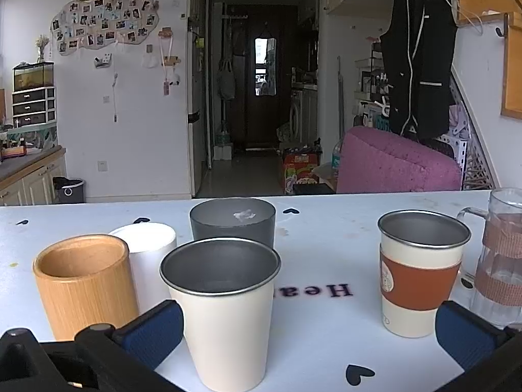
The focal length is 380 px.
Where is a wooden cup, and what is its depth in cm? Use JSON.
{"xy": [83, 284], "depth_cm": 19.5}
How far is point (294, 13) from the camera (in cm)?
436.5
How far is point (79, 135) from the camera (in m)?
2.64
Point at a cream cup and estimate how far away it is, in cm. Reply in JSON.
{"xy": [223, 312], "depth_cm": 23.0}
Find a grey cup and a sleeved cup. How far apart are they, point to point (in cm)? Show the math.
Grey cup: pixel (234, 223), depth ≈ 32.4 cm
Sleeved cup: pixel (420, 274), depth ≈ 30.5 cm
Offset across the image ≈ 16.3 cm
Depth offset = 32.4 - 30.5 = 1.9 cm
Distance = √(offset across the image² + depth offset²) = √(16.3² + 1.9²) = 16.4 cm
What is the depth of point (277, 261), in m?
0.26
